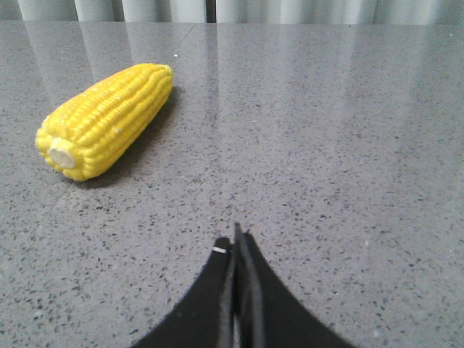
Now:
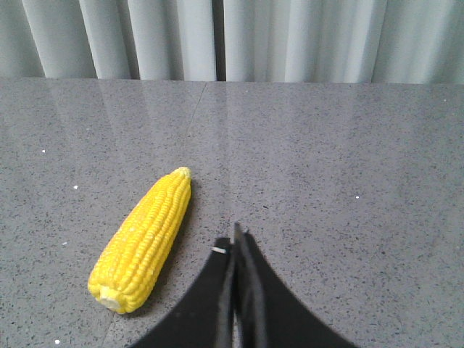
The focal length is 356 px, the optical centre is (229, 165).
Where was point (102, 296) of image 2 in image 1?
[51, 147]
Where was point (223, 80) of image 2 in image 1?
[214, 22]
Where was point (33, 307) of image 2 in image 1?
out of view
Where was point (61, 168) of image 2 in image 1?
[26, 78]
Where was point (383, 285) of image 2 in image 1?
[399, 160]
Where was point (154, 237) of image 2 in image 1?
[123, 100]
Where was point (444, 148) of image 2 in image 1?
[455, 63]
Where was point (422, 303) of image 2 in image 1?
[448, 174]
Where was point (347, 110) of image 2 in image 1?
[348, 40]
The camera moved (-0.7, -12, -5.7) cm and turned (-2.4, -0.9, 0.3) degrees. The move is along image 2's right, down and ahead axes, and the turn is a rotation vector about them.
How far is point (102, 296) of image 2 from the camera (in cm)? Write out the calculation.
Same point in image 1: (51, 147)
Lens distortion: small
Corrected for the turn = (51, 147) rotated by (2.4, 0.9, -0.3) degrees = (57, 133)
Shift in y = 133 − 296 = -163 px
Pixels from centre = 133 − 165 = -32 px
Depth = (focal length × move down − pixels from centre × move ahead) / shift = (356 × (-12) − (-32) × (-5.7)) / (-163) = (-4272 − 182.4) / (-163) = -4454.4 / (-163) = 27.3 cm
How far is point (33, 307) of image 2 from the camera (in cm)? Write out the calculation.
Same point in image 1: out of view, so can't triangulate
Estimated depth ≈ 30.6 cm
